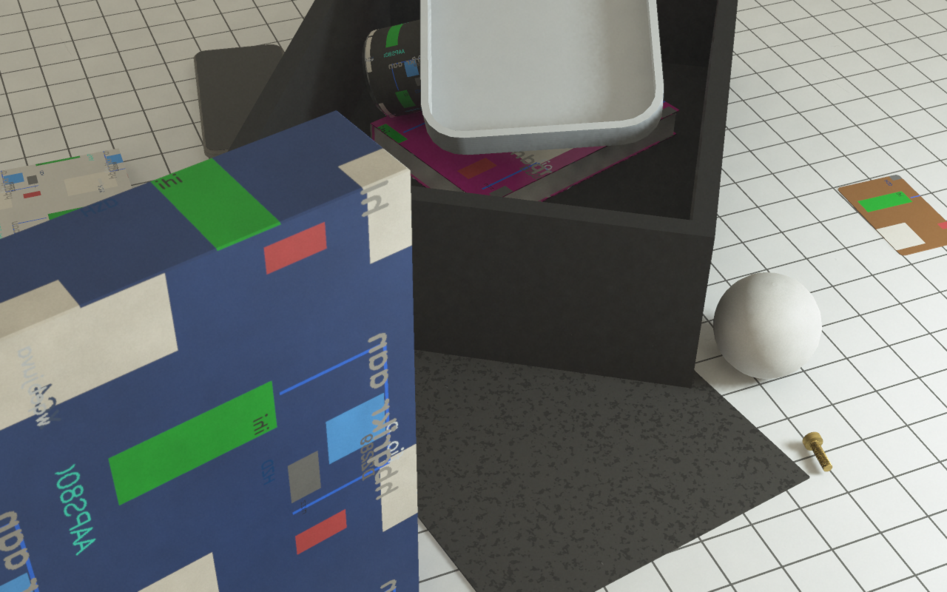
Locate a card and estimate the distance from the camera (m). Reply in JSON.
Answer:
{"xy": [898, 214], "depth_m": 1.020}

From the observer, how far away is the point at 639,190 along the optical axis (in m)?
1.032

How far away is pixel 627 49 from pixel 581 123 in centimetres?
6.6

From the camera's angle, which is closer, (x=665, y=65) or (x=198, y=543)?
(x=198, y=543)

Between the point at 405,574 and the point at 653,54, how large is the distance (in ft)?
1.327

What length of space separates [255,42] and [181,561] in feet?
2.243

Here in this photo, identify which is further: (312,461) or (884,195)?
(884,195)

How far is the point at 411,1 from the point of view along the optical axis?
118.0cm

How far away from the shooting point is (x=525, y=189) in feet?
3.288

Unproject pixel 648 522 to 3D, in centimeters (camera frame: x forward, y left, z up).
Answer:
(79.3, -9.9, -12.9)

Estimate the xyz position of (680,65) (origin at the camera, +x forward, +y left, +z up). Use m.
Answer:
(1.168, -0.173, 0.193)

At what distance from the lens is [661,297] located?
0.835m

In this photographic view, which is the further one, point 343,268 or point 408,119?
point 408,119

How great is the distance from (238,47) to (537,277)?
1.486 feet

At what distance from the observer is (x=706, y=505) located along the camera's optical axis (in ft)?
2.635

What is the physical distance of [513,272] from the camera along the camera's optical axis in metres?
0.844

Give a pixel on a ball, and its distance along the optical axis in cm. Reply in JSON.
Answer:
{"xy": [767, 325], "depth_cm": 84.3}

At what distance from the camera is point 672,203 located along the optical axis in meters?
1.020

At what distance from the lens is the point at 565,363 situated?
884 millimetres
